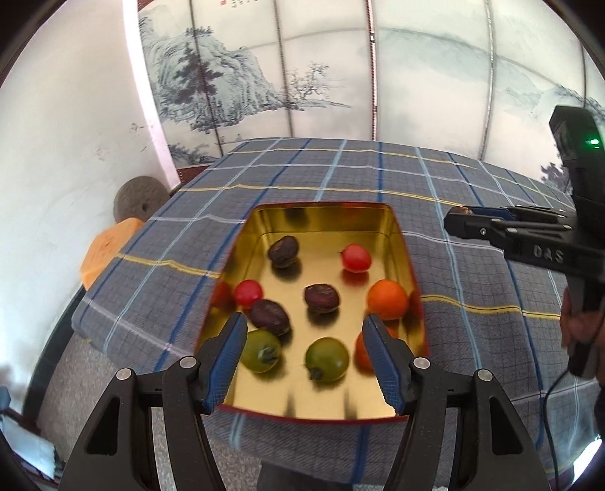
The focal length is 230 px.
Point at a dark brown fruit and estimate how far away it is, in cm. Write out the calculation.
Position in the image: (322, 299)
Endpoints: (304, 298), (339, 298)
Apparent span = 339 - 304 = 35 px
Actual span: about 3.3 cm
Distance from the camera = focal length * actual span / apparent span = 230 * 3.3 / 35 = 21.7 cm
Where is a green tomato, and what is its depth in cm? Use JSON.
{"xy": [326, 358], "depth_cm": 16.3}
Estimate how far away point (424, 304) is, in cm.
21.2
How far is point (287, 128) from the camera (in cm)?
111.7
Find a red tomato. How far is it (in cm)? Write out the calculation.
Position in the image: (356, 258)
Endpoints: (353, 243), (359, 272)
Apparent span = sqrt((359 - 353)^2 + (272 - 243)^2) = 30 px
Actual span: about 3.2 cm
Distance from the camera = focal length * actual span / apparent span = 230 * 3.2 / 30 = 24.5 cm
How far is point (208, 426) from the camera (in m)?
0.151
